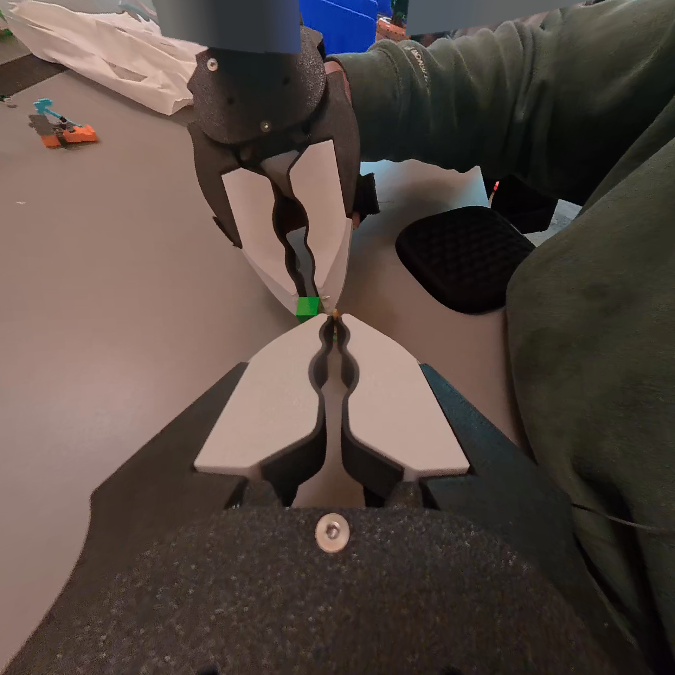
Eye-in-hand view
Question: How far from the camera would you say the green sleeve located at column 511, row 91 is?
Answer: 25.0 cm

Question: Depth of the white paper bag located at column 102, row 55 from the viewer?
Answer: 33.6 cm

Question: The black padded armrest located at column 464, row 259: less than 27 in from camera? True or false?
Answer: true

